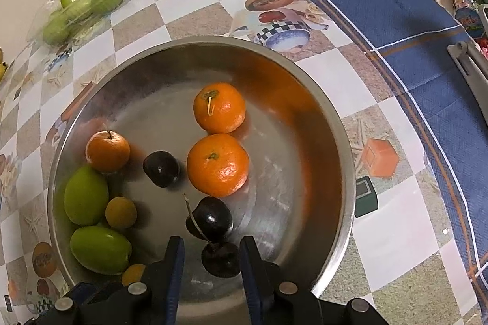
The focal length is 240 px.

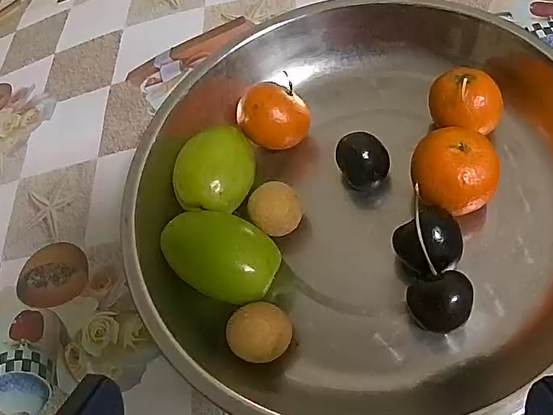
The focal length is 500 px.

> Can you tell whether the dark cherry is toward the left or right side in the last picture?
Right
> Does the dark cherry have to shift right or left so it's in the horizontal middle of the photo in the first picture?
Right
